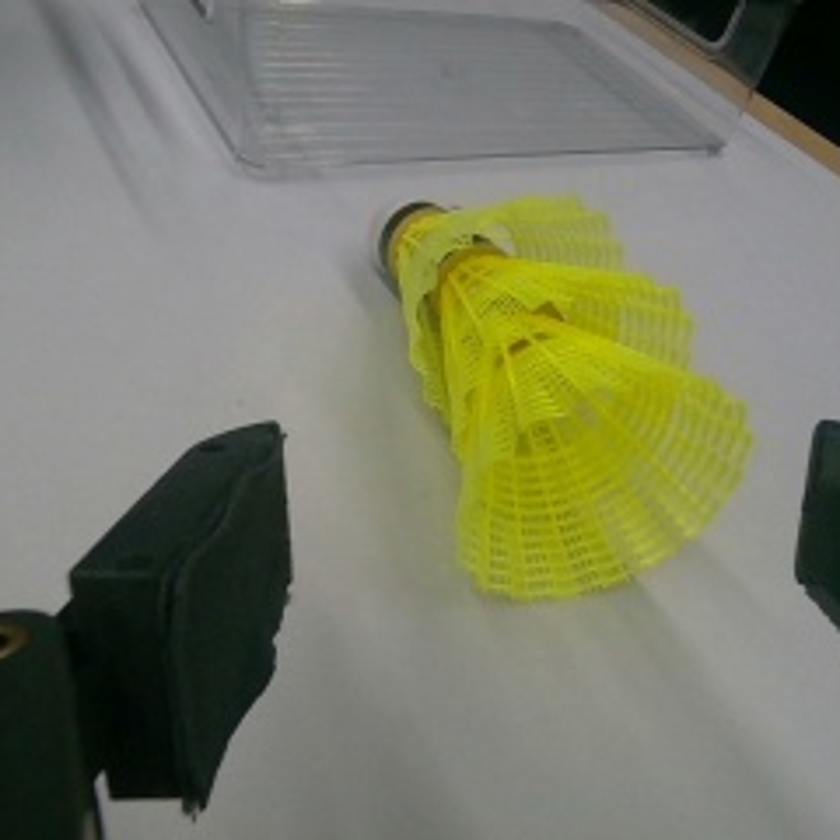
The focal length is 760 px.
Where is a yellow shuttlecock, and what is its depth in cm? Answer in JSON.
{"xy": [600, 439], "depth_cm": 18.6}
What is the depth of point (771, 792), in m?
0.16
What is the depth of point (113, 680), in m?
0.06
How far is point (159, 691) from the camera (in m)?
0.06
